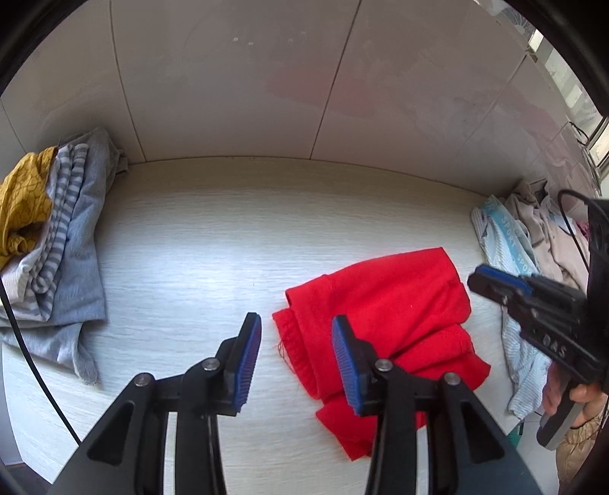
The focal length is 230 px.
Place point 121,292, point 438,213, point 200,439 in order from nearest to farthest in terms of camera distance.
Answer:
point 200,439
point 121,292
point 438,213

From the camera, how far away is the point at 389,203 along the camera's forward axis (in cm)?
25.4

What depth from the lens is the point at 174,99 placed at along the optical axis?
160mm

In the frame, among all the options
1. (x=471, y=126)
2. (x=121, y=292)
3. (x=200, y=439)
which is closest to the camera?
(x=200, y=439)

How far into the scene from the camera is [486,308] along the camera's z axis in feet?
0.757

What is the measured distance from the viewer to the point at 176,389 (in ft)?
0.215

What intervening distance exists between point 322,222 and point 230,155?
0.130 meters

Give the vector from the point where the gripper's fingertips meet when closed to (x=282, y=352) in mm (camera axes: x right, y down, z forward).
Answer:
(-11, 37, 40)

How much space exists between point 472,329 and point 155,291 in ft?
1.103

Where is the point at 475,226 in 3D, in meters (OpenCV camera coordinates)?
(0.266, -0.048, 0.276)

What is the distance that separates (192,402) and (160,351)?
0.405ft

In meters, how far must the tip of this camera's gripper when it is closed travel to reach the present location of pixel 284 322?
0.041

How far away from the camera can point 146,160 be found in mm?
221

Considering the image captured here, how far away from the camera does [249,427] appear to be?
0.465 ft

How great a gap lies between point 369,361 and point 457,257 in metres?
0.248

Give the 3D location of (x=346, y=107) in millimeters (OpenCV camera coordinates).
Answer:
(48, -148, 191)

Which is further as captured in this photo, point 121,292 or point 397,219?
point 397,219

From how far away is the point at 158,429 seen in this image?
0.050m

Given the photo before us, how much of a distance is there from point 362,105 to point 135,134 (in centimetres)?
24.2

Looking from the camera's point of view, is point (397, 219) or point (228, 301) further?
point (397, 219)

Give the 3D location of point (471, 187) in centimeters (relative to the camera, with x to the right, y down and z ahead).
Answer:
(29.5, -12.1, 30.6)

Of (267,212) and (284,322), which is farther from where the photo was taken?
(267,212)

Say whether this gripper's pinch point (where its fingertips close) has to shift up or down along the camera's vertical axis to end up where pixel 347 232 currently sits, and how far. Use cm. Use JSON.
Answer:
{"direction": "up", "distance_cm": 6.1}

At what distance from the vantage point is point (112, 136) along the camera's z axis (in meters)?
0.173

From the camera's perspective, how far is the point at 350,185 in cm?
25.1

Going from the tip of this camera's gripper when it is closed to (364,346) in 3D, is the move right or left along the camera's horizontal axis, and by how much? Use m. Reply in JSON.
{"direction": "right", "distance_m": 0.027}

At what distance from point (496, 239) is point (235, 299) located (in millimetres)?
352
